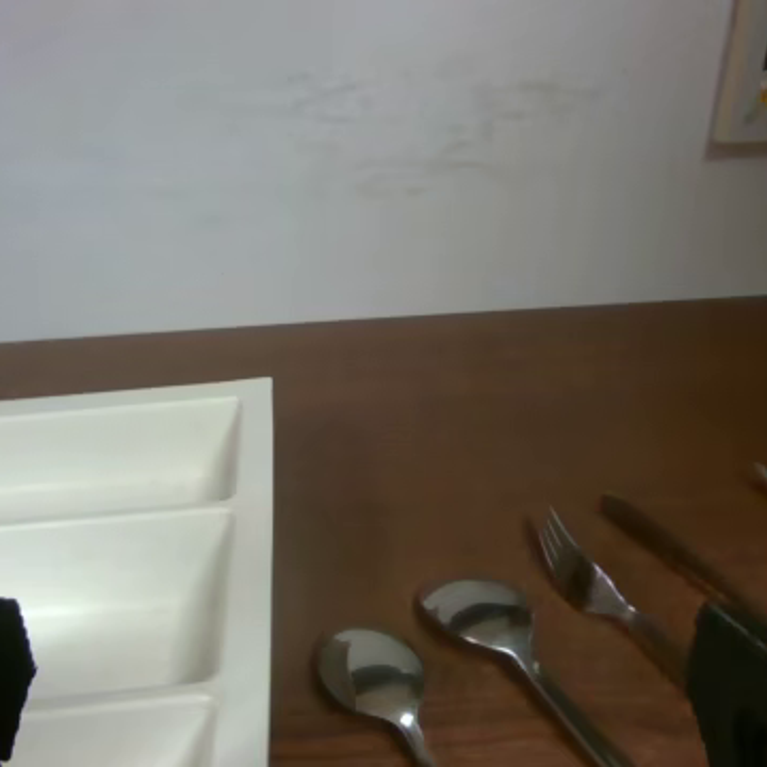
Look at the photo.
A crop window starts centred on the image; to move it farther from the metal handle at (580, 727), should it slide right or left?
Left.
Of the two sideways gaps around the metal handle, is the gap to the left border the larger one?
Yes.
